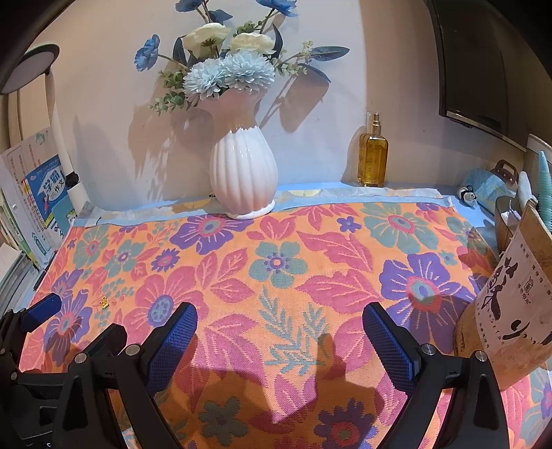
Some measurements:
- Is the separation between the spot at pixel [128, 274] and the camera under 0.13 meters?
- Nope.
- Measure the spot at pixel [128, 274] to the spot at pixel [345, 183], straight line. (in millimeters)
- Approximately 386 millimeters.
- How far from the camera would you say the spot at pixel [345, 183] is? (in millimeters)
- Approximately 376 millimeters.
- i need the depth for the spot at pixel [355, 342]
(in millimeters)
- Approximately 141 millimeters.
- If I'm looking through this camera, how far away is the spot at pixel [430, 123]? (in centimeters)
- Approximately 29.1 centimeters.
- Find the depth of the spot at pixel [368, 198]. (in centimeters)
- Approximately 30.3 centimeters.
